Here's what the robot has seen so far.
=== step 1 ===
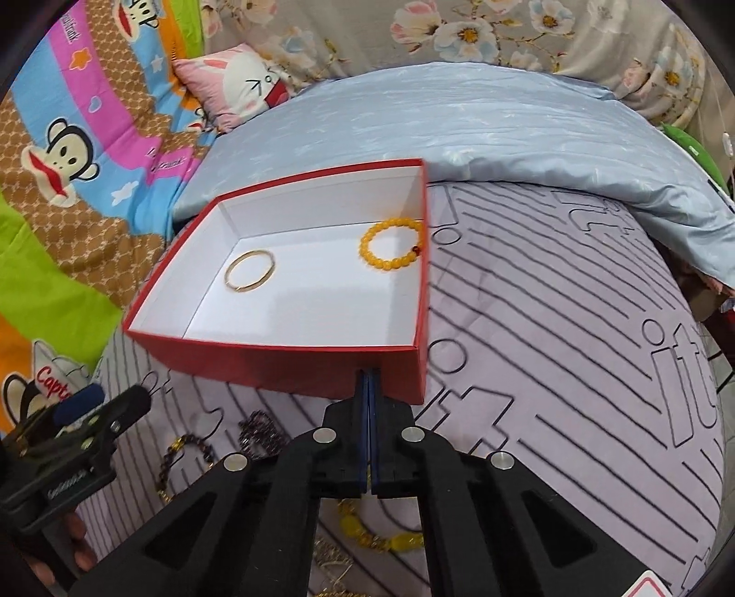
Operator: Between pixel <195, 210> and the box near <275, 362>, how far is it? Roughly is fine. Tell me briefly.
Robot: It comes to 380 millimetres.
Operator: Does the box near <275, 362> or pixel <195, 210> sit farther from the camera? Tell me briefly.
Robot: The more distant is pixel <195, 210>.
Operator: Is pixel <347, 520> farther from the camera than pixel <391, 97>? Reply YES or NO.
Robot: NO
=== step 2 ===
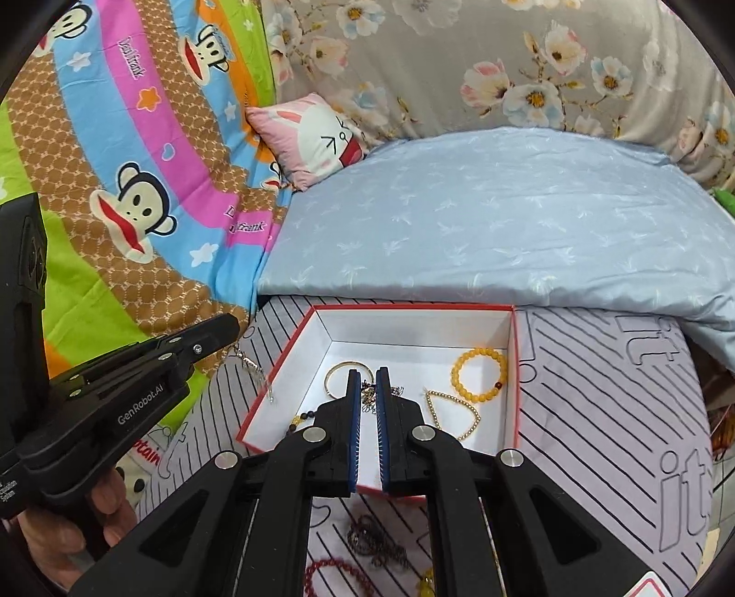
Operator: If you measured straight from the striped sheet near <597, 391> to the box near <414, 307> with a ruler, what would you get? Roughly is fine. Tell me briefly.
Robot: Close to 219 millimetres.
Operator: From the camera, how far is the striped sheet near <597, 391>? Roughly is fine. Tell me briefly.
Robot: About 210 millimetres from the camera.
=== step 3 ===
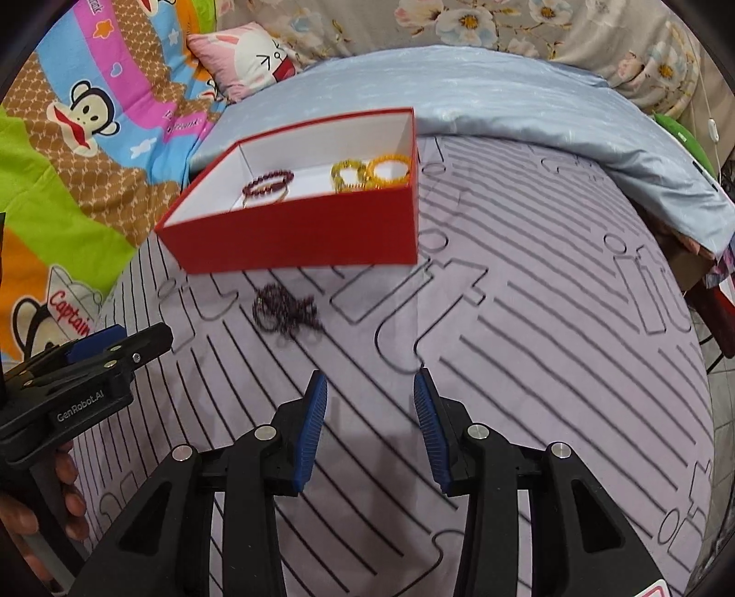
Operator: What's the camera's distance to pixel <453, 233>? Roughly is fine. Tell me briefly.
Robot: It's about 216 millimetres away.
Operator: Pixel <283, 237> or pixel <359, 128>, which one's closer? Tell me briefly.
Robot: Pixel <283, 237>.
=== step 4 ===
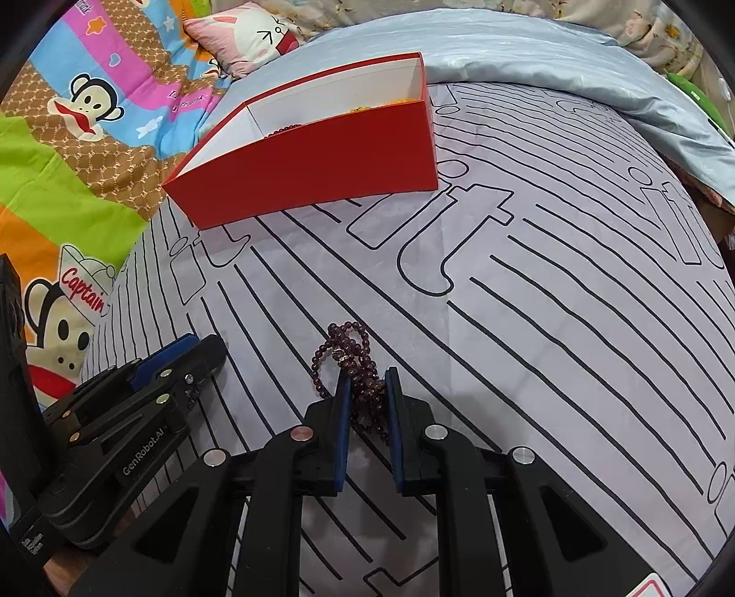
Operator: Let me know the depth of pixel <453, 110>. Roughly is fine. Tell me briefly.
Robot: Estimated at 234 millimetres.
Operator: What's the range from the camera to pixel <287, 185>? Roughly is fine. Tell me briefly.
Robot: Approximately 187 millimetres.
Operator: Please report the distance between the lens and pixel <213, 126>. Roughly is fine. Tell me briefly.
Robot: Estimated at 370 millimetres.
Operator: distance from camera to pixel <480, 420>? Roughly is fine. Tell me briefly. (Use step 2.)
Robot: About 240 millimetres from the camera.
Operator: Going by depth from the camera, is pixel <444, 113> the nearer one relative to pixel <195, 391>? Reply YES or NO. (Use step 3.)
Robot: NO
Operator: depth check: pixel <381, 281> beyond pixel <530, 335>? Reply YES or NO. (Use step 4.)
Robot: YES
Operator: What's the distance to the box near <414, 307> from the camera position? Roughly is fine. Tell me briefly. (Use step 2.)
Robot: That's 293 millimetres.
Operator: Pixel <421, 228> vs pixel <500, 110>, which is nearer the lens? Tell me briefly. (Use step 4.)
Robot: I'd say pixel <421, 228>.
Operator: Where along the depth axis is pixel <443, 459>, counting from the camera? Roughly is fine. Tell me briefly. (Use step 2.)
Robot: Depth: 63 millimetres.
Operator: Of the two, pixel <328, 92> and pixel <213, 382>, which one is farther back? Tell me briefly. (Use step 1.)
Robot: That would be pixel <328, 92>.
